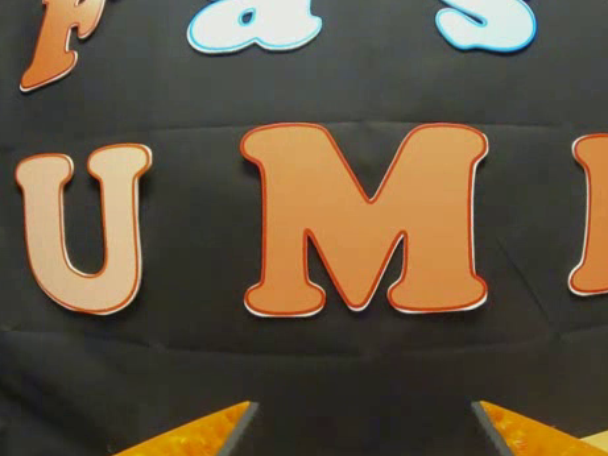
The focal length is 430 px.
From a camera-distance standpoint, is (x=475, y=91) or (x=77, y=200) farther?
(x=77, y=200)

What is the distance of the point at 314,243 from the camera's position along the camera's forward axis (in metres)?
0.616

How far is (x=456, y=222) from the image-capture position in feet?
1.958

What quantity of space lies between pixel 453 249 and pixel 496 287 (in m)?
0.108

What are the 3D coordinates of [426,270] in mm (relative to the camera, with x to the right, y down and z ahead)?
(182, 73, 606)

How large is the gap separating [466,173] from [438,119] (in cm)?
10.5

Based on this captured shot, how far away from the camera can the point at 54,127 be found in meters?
0.680

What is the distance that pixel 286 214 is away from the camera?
618 mm

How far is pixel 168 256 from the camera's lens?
653mm

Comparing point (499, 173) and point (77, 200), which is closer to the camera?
point (499, 173)

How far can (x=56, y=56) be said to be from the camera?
69.2 centimetres

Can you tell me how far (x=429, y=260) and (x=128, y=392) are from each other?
1.982 ft

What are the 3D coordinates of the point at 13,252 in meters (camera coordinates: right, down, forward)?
(-0.582, 0.052, 0.695)

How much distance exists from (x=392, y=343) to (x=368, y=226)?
0.707 ft

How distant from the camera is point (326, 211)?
0.612 metres

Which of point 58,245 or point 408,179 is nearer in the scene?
point 408,179

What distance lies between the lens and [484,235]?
0.603 metres

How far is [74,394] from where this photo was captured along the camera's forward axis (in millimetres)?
698

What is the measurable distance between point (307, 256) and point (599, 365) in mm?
582

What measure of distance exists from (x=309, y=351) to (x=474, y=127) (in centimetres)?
47.8

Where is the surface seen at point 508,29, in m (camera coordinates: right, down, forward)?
(0.335, -0.389, 0.583)
